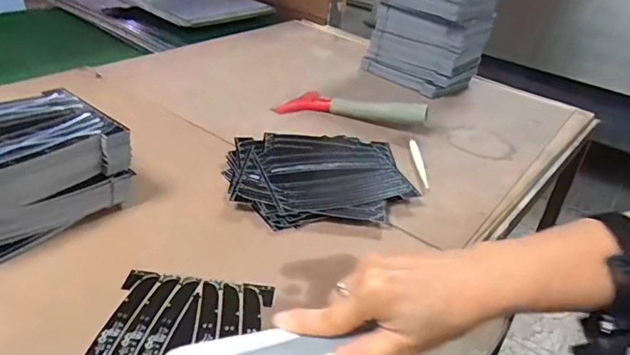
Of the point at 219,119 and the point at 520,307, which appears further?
the point at 219,119

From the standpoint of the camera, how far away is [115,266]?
40.9cm

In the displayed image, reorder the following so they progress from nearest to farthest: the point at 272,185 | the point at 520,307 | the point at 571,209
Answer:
1. the point at 520,307
2. the point at 272,185
3. the point at 571,209

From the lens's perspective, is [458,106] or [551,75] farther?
[551,75]

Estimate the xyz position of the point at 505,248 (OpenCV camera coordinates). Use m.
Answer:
(0.127, 0.047, 0.324)

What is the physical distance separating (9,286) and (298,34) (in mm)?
787

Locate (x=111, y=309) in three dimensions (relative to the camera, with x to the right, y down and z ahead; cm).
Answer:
(-15.4, 10.0, 36.9)

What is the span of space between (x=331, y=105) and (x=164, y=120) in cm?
23.5

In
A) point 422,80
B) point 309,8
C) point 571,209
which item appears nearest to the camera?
point 422,80

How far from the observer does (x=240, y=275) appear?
421 mm

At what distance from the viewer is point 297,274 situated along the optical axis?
0.426 metres

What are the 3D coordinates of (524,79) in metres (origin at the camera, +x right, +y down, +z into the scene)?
(0.705, -0.329, 1.631)

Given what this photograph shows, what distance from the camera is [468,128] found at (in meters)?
0.711

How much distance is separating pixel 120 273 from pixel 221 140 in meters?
0.257

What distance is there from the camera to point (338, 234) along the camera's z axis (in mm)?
473

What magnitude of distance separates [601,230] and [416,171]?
283 millimetres

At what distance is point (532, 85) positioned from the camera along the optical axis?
1.641 meters

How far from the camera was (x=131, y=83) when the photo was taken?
0.717 meters

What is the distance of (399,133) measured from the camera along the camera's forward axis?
692 millimetres

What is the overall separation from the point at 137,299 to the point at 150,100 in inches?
14.90

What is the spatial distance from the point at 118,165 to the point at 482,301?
33.6cm

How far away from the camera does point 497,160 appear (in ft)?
2.120

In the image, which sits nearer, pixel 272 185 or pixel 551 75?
pixel 272 185
